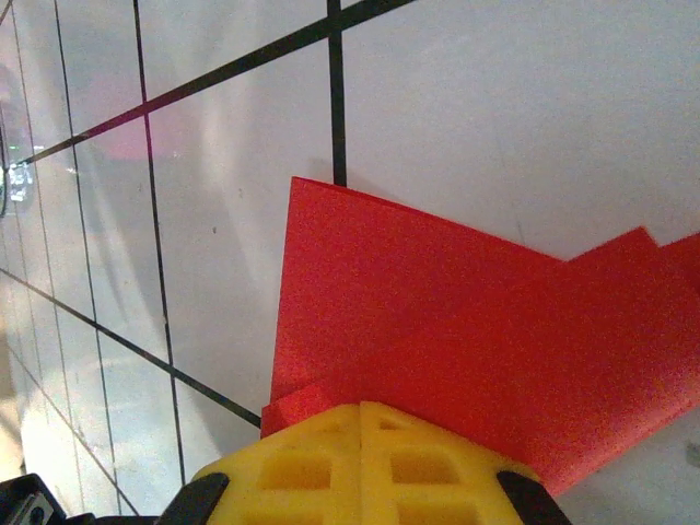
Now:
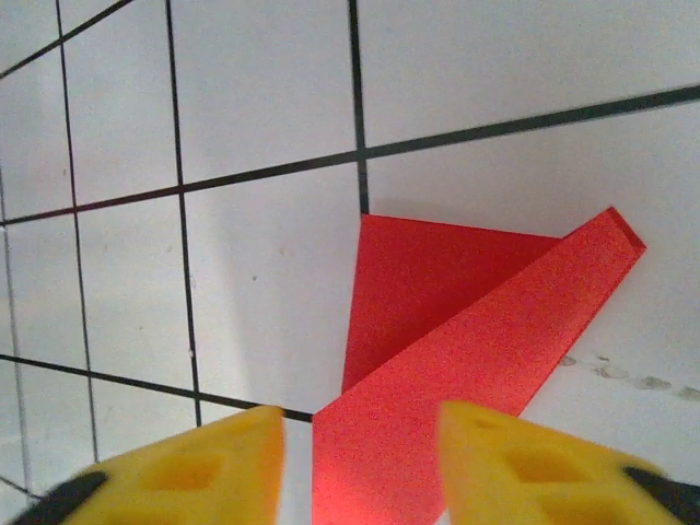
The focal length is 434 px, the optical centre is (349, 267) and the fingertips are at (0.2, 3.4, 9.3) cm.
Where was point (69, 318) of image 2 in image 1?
[79, 265]
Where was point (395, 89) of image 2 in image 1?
out of view
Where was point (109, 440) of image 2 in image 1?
[116, 399]
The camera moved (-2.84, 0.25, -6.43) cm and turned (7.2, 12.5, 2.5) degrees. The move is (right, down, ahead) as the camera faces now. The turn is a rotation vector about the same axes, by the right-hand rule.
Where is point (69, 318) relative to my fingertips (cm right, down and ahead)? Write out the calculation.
In image 1: (79, 265)
Lens distortion: small
Corrected for the turn = (79, 265) rotated by (-7.2, -12.5, -2.5) degrees = (-78, 341)
Parallax in x = -78 - 69 = -147 px
Pixels from centre = -78 - 349 = -427 px
Depth = (focal length · move right - pixels from centre · move ahead) / parallax = (434 · (-2.84) - (-427) · (-6.43)) / (-147) = (-1232.56 - 2745.61) / (-147) = -3978.17 / (-147) = 27.1 cm
Right of the camera ≈ -17.7 cm
Down from the camera ≈ 3.3 cm
Offset = (right, down, depth) - fingertips = (-17.7, 3.3, 27.1) - (0.2, 3.4, 9.3) = (-17.9, -0.1, 17.8) cm
Would closing now pinch that exact spot? no
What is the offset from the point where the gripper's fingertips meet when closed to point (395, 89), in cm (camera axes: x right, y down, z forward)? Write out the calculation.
In image 1: out of view, so can't triangulate
Depth by eye ≈ 14.5 cm
Right of the camera = (x - centre x) · depth / focal length = (395 - 349) · 14.5 / 434 = 1.5 cm
Down from the camera = (y - centre y) · depth / focal length = (89 - 267) · 14.5 / 434 = -5.9 cm
Offset = (right, down, depth) - fingertips = (1.5, -5.9, 14.5) - (0.2, 3.4, 9.3) = (1.3, -9.3, 5.2) cm
Would closing now pinch that exact spot? no
